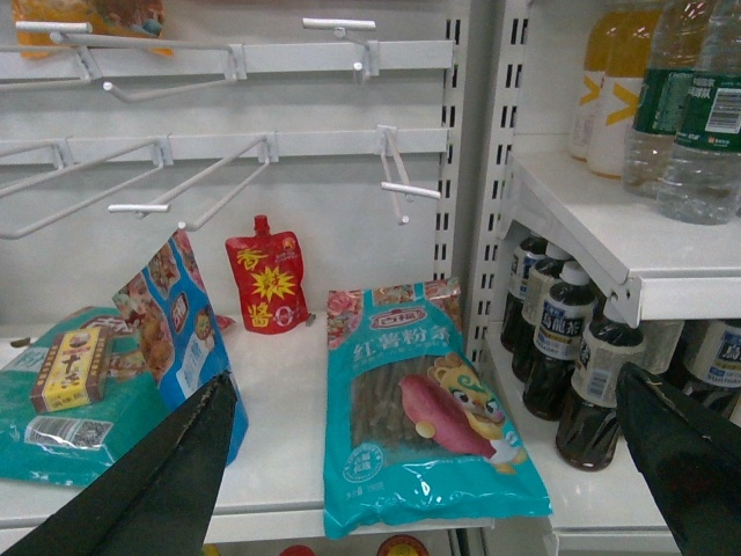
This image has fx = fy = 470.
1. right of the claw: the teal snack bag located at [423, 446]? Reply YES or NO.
YES
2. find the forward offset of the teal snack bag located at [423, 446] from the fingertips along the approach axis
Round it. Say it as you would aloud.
Twenty-three centimetres
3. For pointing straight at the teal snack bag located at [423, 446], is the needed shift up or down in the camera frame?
Down
